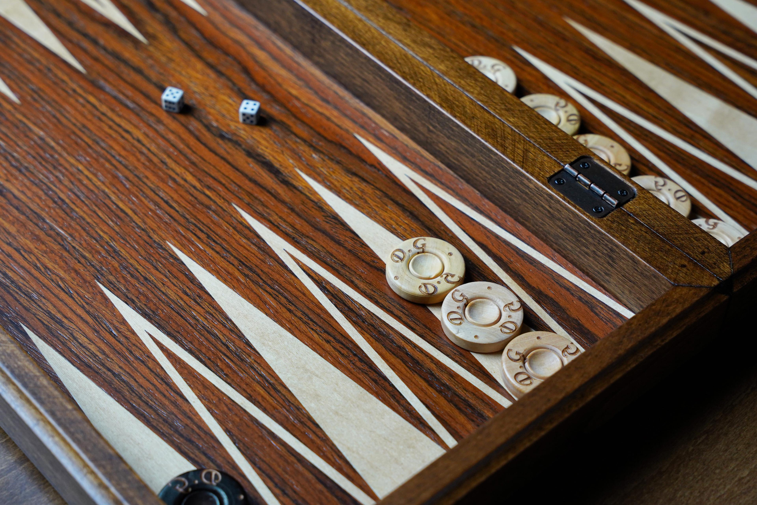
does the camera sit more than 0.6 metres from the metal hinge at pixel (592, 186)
No

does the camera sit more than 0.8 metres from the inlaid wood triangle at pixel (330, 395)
No

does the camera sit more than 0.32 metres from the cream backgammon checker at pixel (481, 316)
Yes

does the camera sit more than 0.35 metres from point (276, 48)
Yes

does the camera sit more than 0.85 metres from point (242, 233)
No

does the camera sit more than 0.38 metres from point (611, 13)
Yes

